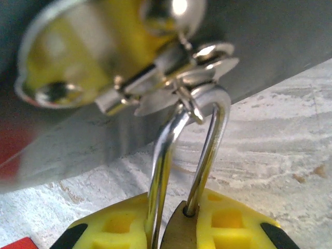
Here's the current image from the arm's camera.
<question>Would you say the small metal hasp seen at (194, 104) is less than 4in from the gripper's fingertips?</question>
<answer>yes</answer>
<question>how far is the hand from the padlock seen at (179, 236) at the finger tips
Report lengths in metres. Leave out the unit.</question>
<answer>0.027</answer>
